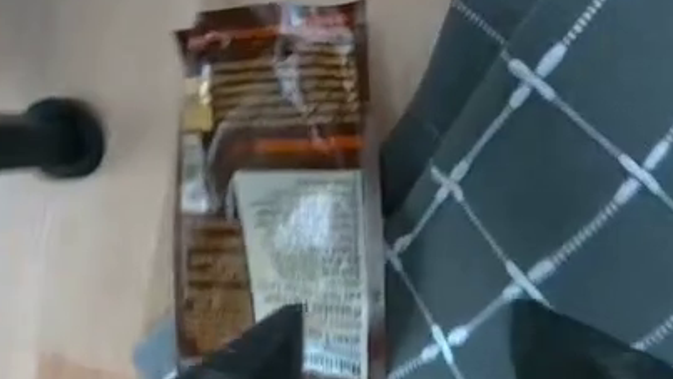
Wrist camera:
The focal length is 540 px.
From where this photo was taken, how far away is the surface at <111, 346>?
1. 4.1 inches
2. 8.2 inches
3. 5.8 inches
2
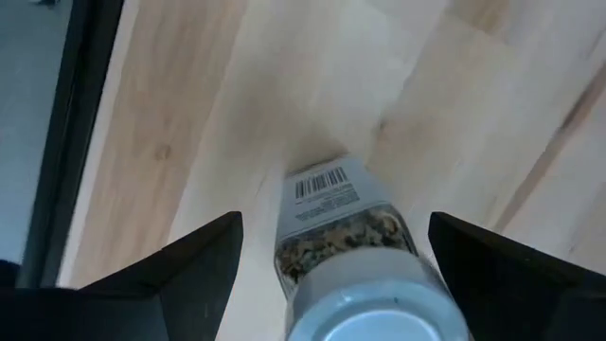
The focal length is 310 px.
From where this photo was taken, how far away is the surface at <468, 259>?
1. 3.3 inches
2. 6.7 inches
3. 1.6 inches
1
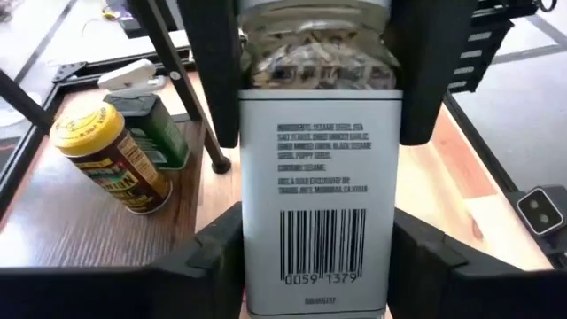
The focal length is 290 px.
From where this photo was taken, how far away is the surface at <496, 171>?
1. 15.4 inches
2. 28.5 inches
1
